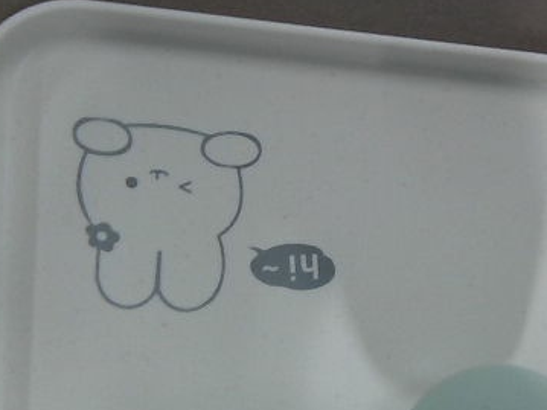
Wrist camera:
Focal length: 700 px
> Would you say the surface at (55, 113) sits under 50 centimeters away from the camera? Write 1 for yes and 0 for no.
1
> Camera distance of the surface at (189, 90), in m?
0.232 meters.
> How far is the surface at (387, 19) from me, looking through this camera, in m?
0.228 meters.
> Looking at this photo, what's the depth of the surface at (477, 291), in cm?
24.1 centimeters.
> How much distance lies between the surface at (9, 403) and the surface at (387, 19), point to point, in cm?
18.2 centimeters.
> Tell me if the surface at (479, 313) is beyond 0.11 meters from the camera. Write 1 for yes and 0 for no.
1
